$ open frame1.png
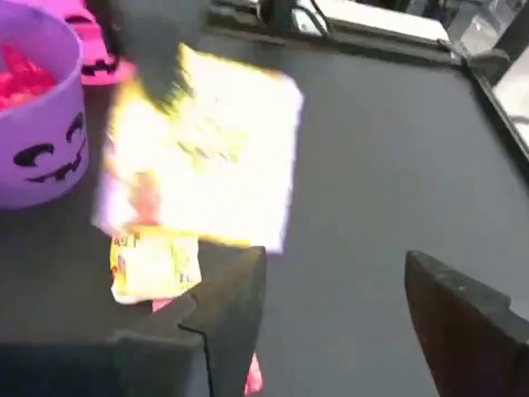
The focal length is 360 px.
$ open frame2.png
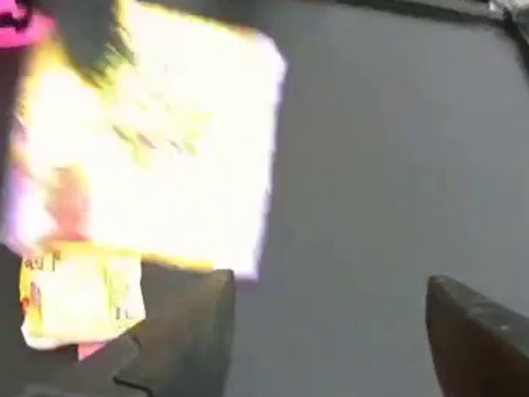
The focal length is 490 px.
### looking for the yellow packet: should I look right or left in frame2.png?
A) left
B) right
A)

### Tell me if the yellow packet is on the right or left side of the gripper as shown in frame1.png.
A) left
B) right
A)

